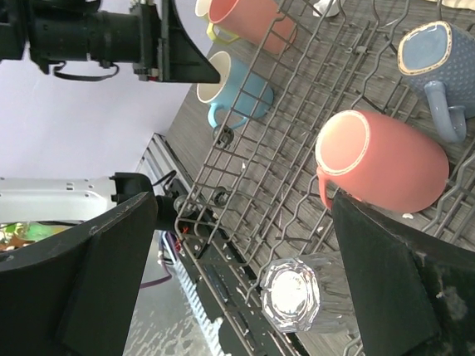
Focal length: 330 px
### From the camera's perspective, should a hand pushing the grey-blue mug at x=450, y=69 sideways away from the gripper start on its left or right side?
left

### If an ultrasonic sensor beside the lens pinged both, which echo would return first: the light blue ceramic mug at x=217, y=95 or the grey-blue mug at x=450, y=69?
the grey-blue mug

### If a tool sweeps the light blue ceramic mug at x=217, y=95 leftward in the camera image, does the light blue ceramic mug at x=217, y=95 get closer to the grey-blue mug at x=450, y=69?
no

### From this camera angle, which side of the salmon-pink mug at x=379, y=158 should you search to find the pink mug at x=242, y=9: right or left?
left

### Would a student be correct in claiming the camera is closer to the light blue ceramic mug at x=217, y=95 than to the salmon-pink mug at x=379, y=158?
no

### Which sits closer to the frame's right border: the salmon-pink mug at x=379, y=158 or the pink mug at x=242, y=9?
the salmon-pink mug

